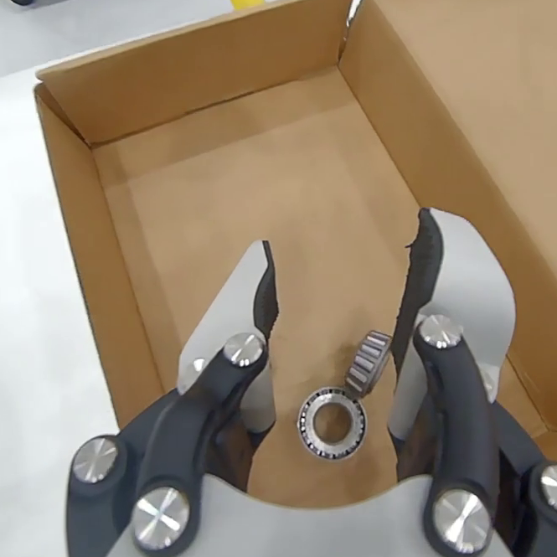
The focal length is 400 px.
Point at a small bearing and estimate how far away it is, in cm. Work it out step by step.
Pixel: (329, 397)
Edge pixels: (304, 402), (358, 445)
Size in the image = sqrt((358 - 304)^2 + (445 - 402)^2) = 69 px
Physical size ≈ 3.7 cm
Depth = focal length * physical size / size in the image = 400 * 3.7 / 69 = 21.4 cm
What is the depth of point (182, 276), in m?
0.253
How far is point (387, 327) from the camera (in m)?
0.246
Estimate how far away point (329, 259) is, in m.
0.260
